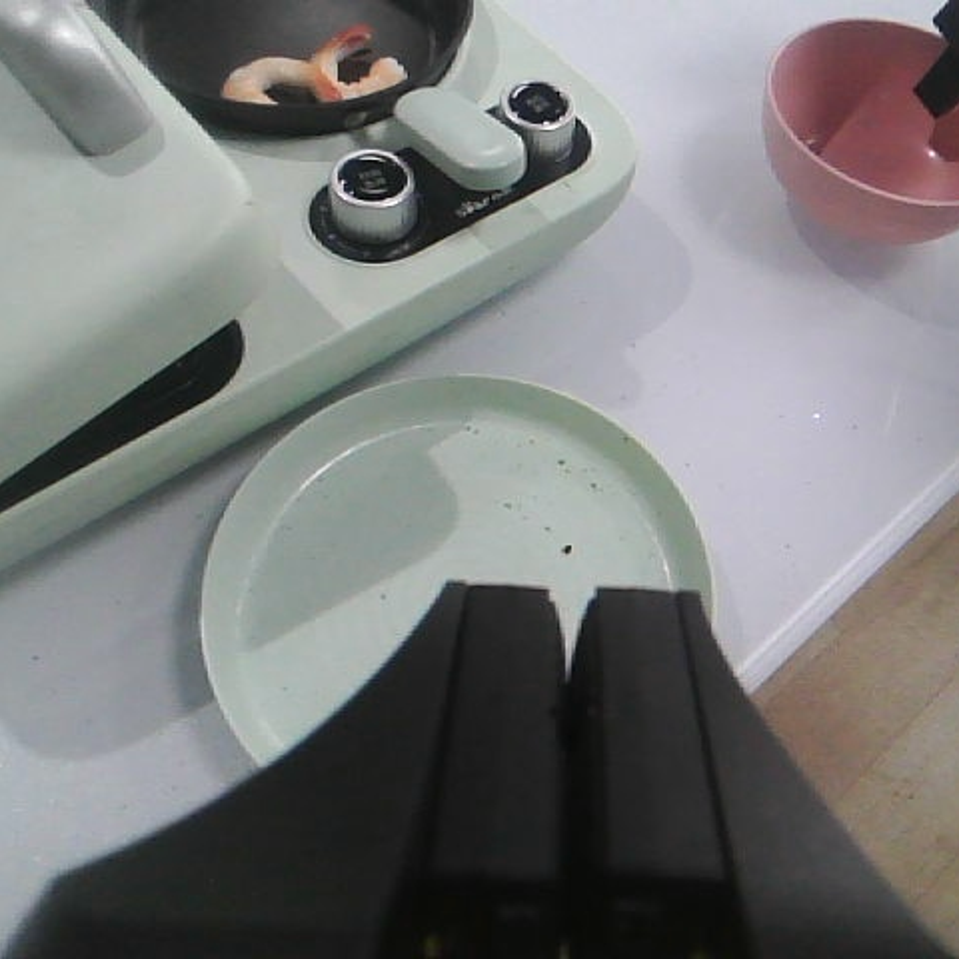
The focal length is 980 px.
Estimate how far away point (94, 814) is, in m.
0.33
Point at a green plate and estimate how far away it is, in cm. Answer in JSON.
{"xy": [354, 580], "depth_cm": 37.2}
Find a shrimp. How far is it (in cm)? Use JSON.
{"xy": [306, 74], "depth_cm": 43.7}
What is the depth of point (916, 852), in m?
1.13
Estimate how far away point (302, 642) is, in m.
0.36
